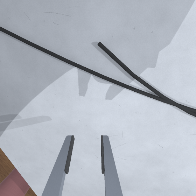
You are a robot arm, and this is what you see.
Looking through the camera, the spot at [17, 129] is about 7 in away.
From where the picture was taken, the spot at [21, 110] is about 6 in away.
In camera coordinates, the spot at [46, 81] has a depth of 6 in.
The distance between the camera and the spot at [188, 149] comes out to 6 in.
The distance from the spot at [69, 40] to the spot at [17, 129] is 7 in.
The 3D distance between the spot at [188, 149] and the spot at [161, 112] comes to 3 in.
